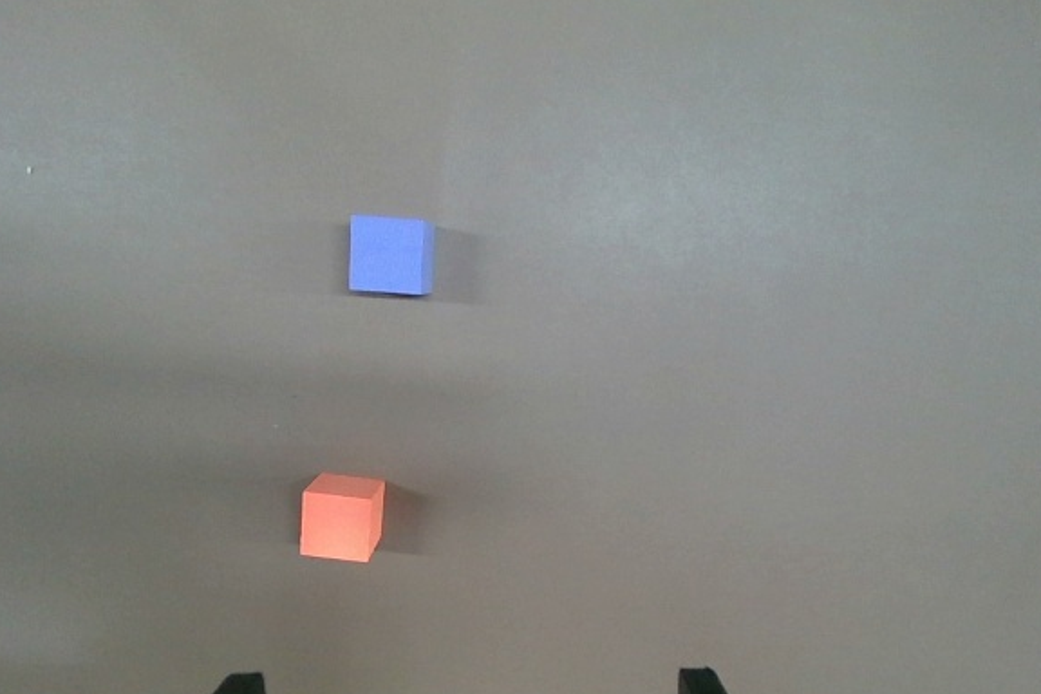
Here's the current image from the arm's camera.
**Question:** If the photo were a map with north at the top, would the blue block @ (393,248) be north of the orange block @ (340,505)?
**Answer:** yes

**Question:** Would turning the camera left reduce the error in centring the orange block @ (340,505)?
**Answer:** yes

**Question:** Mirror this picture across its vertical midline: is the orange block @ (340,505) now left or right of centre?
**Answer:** right

